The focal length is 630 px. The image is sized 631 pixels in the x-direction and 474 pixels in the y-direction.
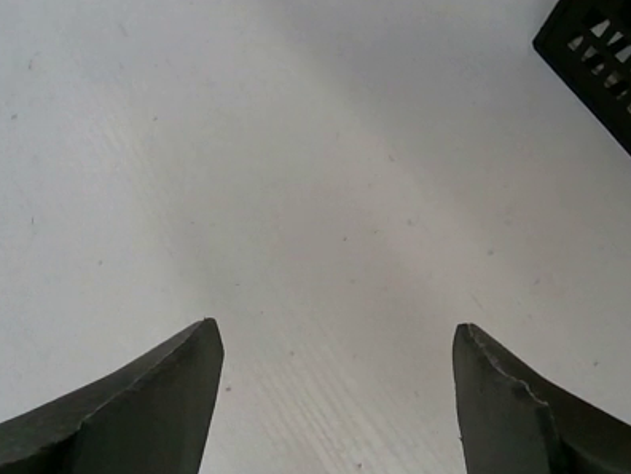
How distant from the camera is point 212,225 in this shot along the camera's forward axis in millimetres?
330

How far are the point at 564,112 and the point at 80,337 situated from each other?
30.6 centimetres

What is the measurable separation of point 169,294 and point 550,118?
248mm

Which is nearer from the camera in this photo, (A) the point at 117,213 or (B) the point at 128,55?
(A) the point at 117,213

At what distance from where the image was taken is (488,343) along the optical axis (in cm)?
12.3

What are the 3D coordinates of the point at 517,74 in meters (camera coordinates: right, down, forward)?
(0.127, -0.102, 0.390)

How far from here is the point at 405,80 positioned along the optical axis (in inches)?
14.90

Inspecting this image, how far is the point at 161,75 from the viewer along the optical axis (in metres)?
0.362

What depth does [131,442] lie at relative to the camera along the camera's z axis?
0.304 ft

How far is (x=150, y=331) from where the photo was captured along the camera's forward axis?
30.6cm

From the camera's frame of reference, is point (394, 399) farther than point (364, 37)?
No

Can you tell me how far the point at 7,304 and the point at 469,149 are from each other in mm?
258

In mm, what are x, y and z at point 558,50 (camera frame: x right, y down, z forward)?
(152, -117, 385)

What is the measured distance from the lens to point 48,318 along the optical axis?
30.4 centimetres

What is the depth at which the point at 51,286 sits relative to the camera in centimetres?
31.0

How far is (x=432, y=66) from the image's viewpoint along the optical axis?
1.263 feet

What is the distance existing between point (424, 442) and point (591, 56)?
0.251 meters

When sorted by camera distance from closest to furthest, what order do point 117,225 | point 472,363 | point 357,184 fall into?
point 472,363 < point 117,225 < point 357,184

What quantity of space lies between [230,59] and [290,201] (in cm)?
9.6

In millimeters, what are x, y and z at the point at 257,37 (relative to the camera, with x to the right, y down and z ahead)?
(-34, -118, 379)

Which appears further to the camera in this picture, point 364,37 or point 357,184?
point 364,37

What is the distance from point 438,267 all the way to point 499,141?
9.2 cm

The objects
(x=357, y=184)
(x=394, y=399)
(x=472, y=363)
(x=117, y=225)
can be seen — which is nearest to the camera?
(x=472, y=363)
